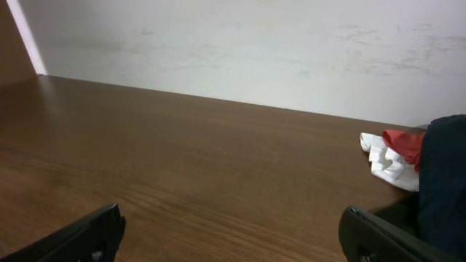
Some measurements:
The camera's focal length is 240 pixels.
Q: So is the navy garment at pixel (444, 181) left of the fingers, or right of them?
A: right
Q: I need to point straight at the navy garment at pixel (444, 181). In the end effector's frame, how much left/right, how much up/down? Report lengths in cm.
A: right 27.3 centimeters, down 11.4 centimeters
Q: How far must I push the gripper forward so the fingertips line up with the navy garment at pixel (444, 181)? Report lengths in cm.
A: 17.7 centimeters
